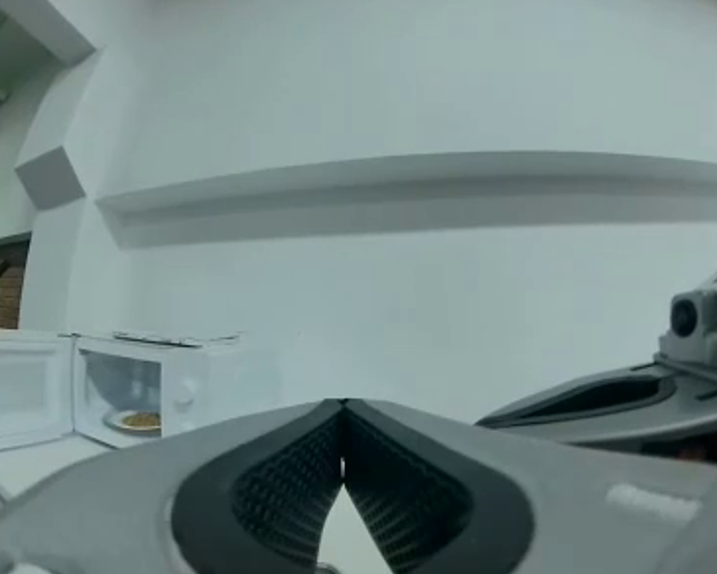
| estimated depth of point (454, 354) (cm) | 79 |
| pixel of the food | (134, 423) |
